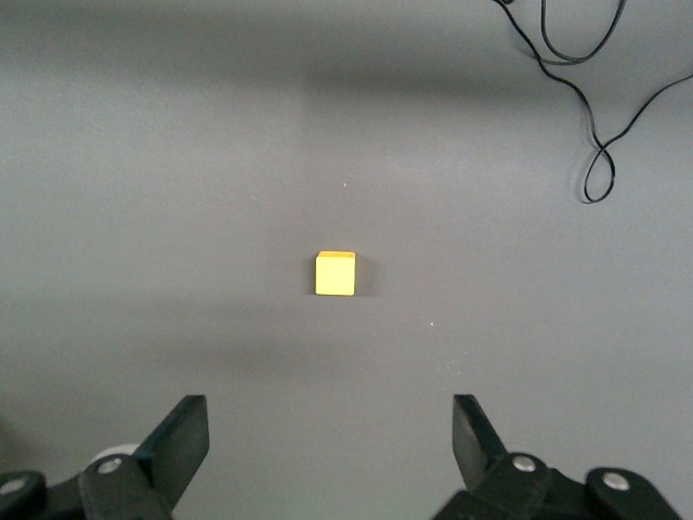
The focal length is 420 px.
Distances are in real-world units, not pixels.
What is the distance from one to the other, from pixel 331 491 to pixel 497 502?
25.78 inches

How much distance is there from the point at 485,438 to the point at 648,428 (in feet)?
2.28

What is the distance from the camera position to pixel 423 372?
2.057ft

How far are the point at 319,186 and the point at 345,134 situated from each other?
79mm

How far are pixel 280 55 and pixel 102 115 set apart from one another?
26.2 cm

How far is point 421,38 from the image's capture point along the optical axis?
55.4cm

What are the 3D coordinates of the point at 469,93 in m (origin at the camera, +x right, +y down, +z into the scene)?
(0.162, -0.227, 0.564)

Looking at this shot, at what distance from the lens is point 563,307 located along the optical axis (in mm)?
608

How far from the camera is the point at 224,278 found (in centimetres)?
60.9

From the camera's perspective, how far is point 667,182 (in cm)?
57.7

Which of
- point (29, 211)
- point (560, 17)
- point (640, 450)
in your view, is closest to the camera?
point (560, 17)

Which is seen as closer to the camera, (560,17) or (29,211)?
(560,17)

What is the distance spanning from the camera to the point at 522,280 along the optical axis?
603 millimetres

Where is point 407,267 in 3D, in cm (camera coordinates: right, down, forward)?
(8.4, 0.8, 60.3)

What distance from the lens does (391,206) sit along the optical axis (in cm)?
59.0

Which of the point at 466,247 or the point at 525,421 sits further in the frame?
the point at 525,421

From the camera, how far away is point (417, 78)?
22.14 inches

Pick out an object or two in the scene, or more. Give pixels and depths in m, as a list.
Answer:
- block (335, 273): 0.551 m
